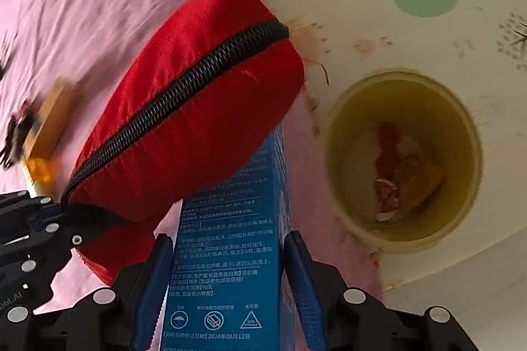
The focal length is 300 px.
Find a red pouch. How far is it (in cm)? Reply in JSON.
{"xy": [219, 75], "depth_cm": 8.9}
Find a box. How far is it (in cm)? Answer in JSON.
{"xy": [230, 309], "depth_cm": 10.0}
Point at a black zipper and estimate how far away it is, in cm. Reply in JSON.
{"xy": [249, 43], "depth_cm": 8.8}
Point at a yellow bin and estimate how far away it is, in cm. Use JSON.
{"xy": [425, 110], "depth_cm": 46.8}
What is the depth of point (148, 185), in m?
0.117
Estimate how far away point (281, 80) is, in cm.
9.4
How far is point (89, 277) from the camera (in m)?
0.315
